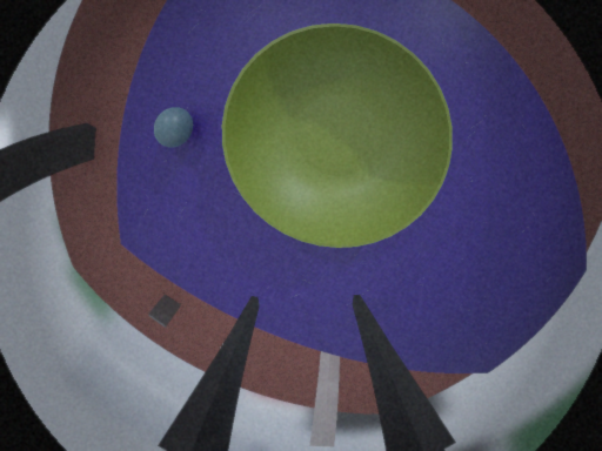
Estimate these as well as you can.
(1) 4 in — is the ball at (173, 127) closer than that to the camera? True or false?
Solution: false
(2) between point (375, 288) and the bowl at (336, 135) which is further from camera
Solution: point (375, 288)
(3) Is point (92, 175) nearer to the camera than point (365, 106), or the other way round?
Solution: point (365, 106)
(4) Can you tell how far point (394, 200) is from the camera, in inches? Digits only.
Solution: 6.5
(5) Please report the distance between the lens and point (279, 153). (Unit: inches) Digits only.
Solution: 7.0
